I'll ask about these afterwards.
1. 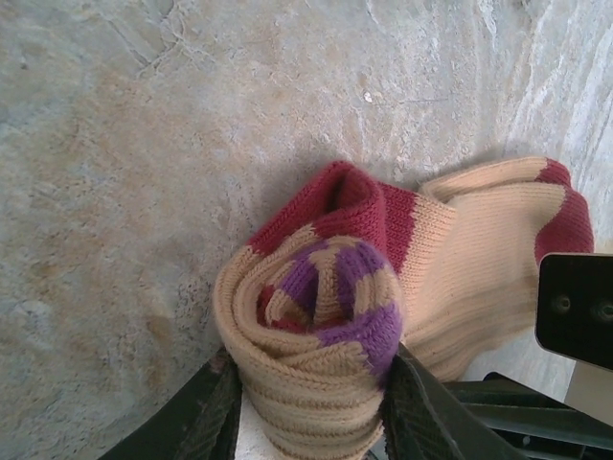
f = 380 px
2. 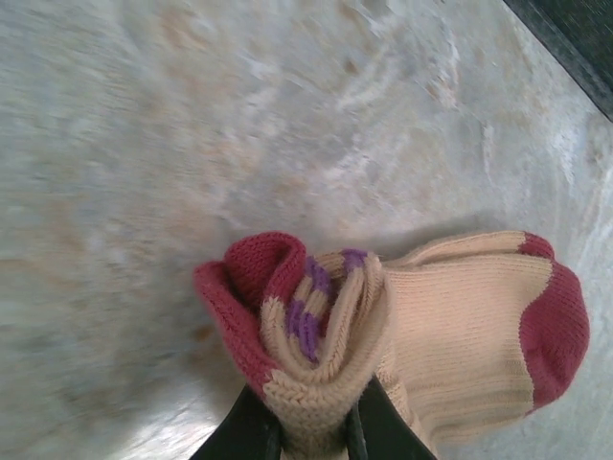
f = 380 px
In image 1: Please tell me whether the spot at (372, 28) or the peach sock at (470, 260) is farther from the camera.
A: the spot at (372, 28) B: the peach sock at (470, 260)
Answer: B
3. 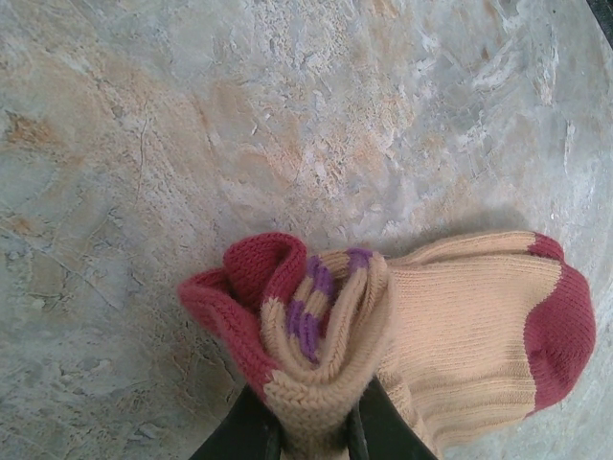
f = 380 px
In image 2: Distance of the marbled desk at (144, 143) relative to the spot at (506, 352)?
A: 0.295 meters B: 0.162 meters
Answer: B
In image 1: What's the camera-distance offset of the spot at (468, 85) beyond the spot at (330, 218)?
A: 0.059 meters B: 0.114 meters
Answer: A
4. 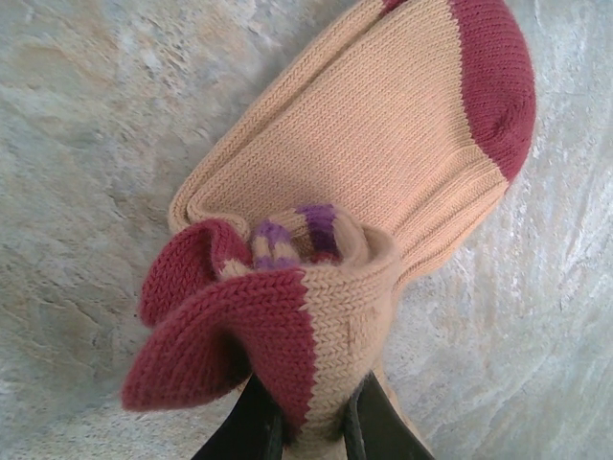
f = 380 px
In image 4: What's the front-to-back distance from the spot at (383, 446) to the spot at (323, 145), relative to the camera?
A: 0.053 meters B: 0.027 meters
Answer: A
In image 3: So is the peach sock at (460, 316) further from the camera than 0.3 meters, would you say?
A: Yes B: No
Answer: B
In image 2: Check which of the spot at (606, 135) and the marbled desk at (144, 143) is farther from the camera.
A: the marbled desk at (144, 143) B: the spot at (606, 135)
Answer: B
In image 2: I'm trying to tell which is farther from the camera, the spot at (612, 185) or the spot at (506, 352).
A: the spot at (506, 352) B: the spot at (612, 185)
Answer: B
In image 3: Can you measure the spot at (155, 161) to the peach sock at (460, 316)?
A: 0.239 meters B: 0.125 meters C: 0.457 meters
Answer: B
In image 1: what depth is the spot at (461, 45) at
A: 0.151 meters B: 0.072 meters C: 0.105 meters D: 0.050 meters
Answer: A
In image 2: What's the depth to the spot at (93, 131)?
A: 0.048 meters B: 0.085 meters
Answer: B
